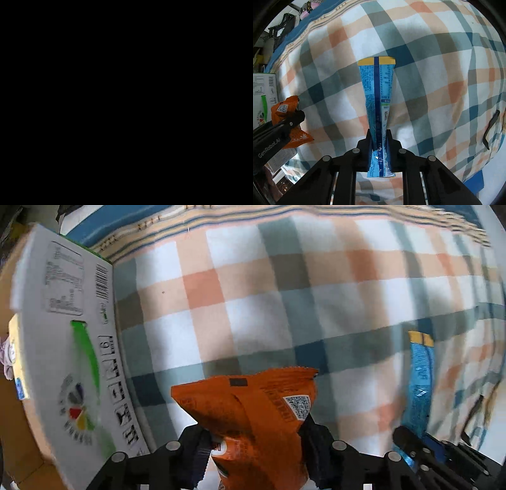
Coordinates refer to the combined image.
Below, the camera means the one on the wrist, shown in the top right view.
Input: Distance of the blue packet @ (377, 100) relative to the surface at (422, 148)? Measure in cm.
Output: I'd say 10.5 cm.
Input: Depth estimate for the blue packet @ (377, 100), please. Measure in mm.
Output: That's 93 mm.
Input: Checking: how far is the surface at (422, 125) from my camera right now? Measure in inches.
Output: 4.8 in, roughly.
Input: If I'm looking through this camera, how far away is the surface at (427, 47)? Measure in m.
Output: It's roughly 0.097 m from the lens.
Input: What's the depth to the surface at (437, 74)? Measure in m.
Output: Estimated at 0.104 m.
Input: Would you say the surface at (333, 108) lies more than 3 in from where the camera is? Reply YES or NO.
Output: YES
